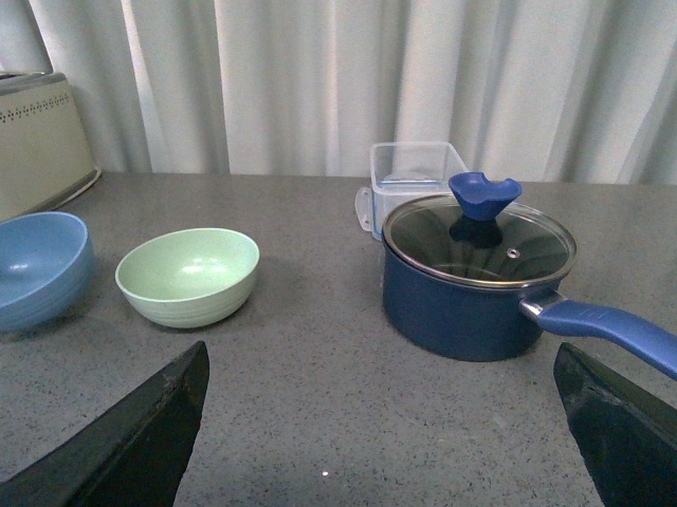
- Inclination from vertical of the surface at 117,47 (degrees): 1
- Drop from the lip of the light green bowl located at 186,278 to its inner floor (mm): 53
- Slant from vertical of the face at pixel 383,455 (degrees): 90
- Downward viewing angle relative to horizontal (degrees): 30
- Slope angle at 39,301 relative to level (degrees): 79
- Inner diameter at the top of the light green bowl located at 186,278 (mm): 125
